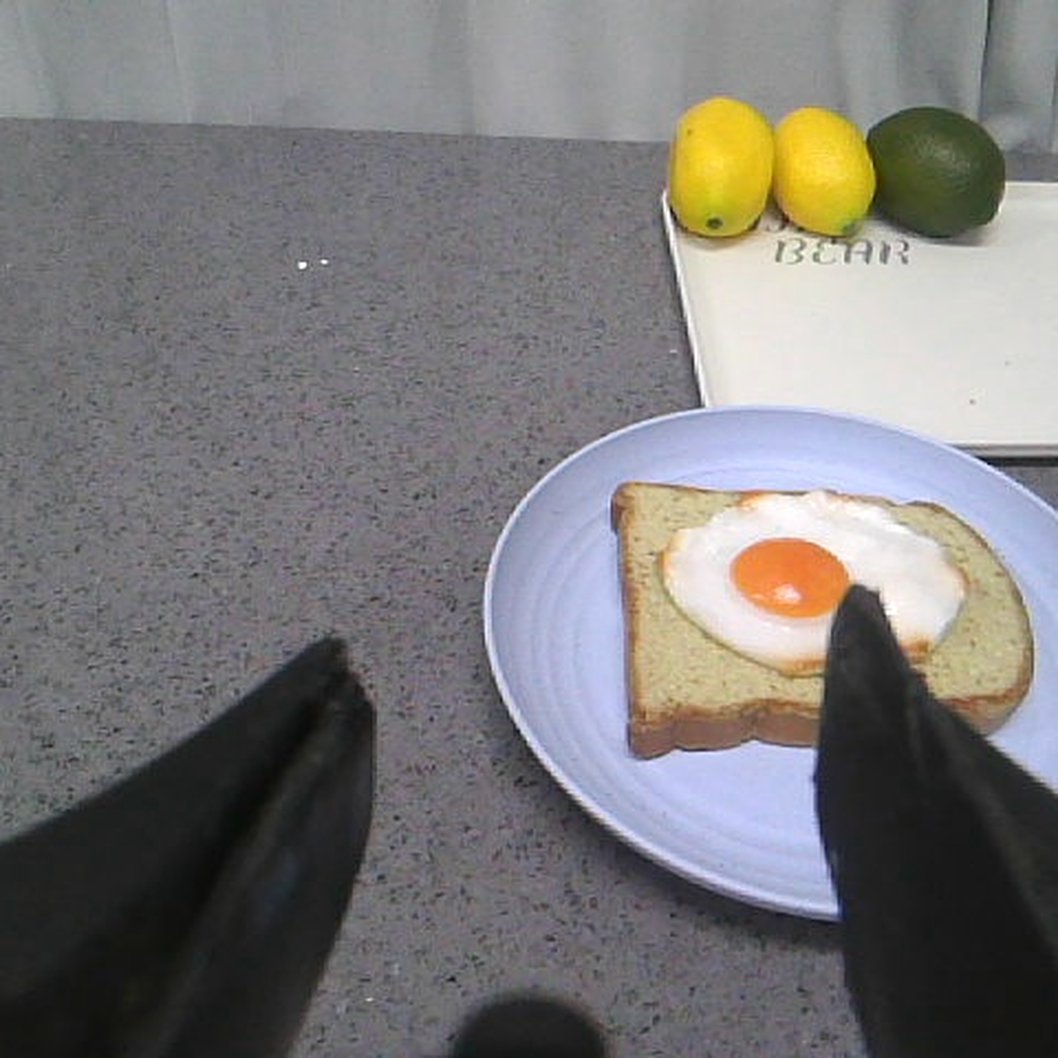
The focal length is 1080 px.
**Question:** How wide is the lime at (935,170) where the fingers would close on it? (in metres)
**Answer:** Looks like 0.069 metres.

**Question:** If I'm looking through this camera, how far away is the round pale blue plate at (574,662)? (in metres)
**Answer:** 0.374 metres or so.

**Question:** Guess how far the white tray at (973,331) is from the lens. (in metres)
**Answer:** Depth: 0.569 metres.

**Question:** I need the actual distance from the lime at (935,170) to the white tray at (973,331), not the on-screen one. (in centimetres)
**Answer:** Around 10.5 centimetres, point to point.

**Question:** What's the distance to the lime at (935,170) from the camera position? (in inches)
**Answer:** That's 24.0 inches.

